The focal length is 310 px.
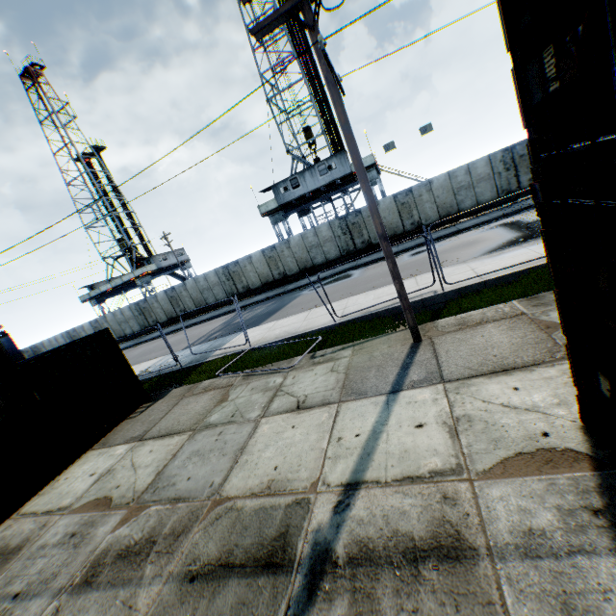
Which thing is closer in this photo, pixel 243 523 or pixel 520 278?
pixel 243 523

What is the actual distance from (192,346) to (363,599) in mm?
16983

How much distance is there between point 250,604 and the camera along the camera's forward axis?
3365mm

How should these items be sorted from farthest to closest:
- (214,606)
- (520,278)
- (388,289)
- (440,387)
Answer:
(388,289), (520,278), (440,387), (214,606)

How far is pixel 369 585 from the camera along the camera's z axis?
10.2ft

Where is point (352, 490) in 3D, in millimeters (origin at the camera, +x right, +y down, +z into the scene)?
(614, 2503, 4227)

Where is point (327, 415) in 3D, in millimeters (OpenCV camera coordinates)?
(390, 2123, 6094)

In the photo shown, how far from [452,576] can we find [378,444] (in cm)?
199

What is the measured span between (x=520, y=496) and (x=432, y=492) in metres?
0.91

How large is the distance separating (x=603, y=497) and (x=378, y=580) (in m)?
2.37

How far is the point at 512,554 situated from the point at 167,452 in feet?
22.4

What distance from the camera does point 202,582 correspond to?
383 centimetres

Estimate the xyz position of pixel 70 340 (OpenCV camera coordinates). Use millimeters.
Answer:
(-26841, 3648, 34844)

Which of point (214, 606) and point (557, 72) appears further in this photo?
point (214, 606)

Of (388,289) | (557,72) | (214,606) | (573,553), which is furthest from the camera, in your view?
(388,289)

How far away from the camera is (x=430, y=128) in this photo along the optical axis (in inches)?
882

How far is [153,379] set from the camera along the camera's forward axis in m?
13.8

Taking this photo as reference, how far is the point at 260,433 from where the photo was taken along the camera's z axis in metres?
6.42

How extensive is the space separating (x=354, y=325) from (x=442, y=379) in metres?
4.77

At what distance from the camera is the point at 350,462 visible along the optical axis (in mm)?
4711

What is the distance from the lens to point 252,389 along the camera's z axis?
8.65 meters

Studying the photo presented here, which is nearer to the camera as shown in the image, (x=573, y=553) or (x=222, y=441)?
(x=573, y=553)

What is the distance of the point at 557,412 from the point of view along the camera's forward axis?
13.5 ft
